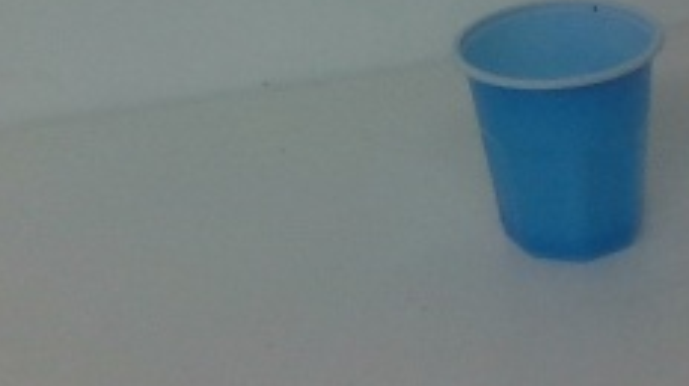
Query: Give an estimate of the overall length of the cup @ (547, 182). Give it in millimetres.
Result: 93 millimetres
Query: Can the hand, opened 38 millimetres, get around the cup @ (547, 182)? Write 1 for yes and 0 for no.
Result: 0
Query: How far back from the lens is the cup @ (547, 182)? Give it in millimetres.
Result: 465 millimetres
